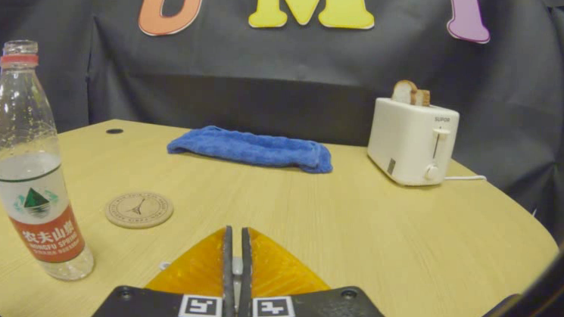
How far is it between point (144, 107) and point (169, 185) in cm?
54.8

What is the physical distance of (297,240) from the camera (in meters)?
0.261

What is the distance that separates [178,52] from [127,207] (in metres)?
0.619

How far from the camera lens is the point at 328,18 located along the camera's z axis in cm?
53.5

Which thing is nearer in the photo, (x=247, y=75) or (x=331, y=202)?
(x=331, y=202)

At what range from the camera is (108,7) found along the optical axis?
617mm

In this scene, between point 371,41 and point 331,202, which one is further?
point 371,41

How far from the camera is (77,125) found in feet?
2.382

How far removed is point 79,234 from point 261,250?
15.4 centimetres

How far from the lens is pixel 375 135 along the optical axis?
54.0 centimetres

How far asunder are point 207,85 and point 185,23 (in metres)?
0.271

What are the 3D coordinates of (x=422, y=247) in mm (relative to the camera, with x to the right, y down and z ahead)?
(174, 128, 239)

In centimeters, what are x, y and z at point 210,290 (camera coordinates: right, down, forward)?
(-2.5, 6.2, 8.1)

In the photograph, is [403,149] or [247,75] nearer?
[403,149]

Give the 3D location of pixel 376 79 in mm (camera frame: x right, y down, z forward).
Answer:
(252, -217, 557)

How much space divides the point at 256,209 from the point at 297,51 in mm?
489

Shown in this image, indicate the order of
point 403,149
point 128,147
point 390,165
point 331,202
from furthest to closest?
point 128,147, point 390,165, point 403,149, point 331,202

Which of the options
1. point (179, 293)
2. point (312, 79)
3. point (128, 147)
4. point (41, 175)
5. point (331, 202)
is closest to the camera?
point (179, 293)

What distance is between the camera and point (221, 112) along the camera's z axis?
0.682 m

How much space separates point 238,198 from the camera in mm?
343

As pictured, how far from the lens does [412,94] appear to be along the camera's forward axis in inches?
17.21

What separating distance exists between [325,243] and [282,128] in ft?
1.519

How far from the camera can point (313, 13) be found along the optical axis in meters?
0.543
